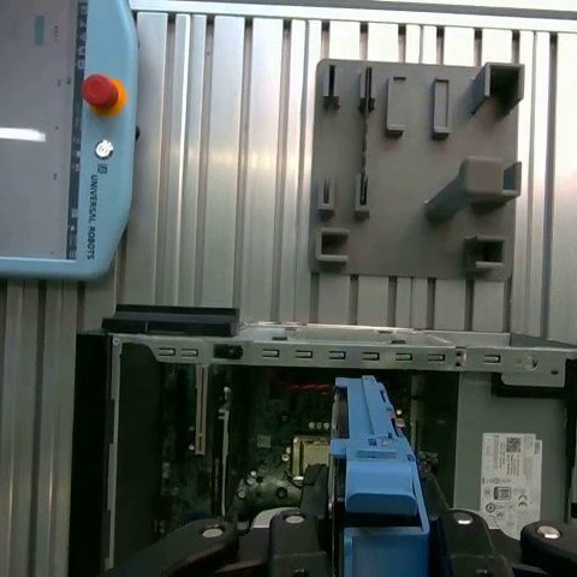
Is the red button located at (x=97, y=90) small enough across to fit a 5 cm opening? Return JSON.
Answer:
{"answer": true}
